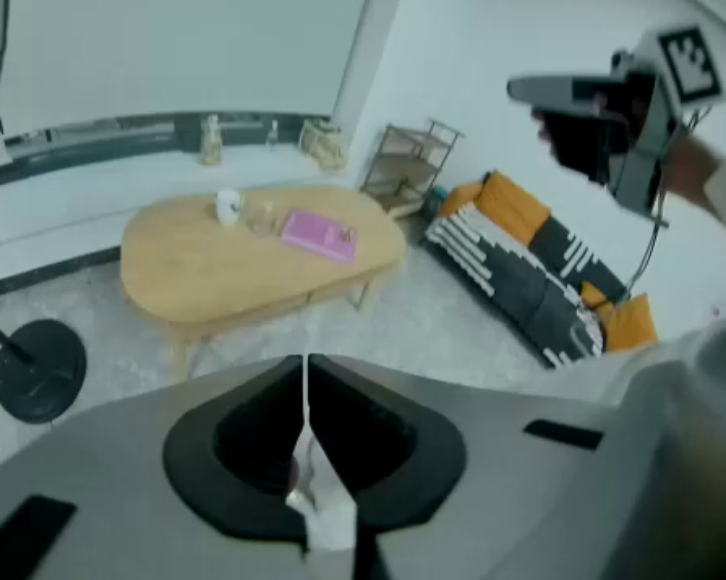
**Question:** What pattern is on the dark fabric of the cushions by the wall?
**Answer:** White stripes

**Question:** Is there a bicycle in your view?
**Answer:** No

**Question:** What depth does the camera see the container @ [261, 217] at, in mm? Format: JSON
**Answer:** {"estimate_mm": 680}

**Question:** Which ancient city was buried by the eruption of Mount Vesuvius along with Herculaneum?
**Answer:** Pompeii

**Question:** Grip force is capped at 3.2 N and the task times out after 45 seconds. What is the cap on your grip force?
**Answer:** 3.2 N

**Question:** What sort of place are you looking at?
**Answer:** It is an indoor room with white walls and a pale floor.

